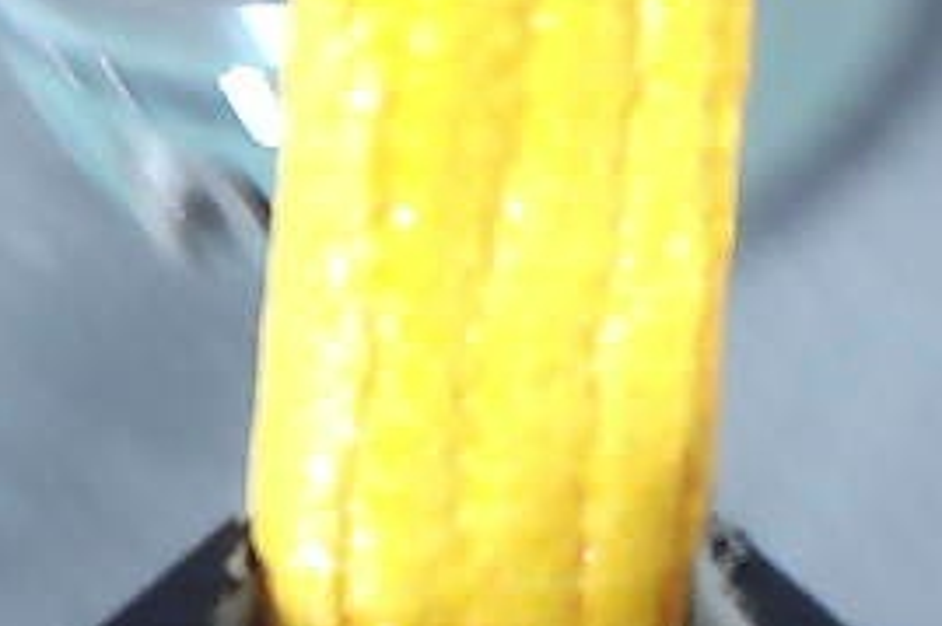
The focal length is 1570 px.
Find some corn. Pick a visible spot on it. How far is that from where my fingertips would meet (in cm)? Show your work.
Where the fingertips would meet: at (492, 557), depth ≈ 13.4 cm
Corn: at (516, 64), depth ≈ 11.4 cm
Forward = object depth - fingertip depth = 11.4 - 13.4 = -2.0 cm
Right of the fingertips ≈ 0.2 cm
Down from the fingertips ≈ -4.0 cm
Distance = √(forward² + right² + down²) = √((-2.0)² + 0.2² + (-4.0)²) = 4.5 cm
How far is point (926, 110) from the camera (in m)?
0.420
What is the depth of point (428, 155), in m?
0.112
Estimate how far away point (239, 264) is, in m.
0.445
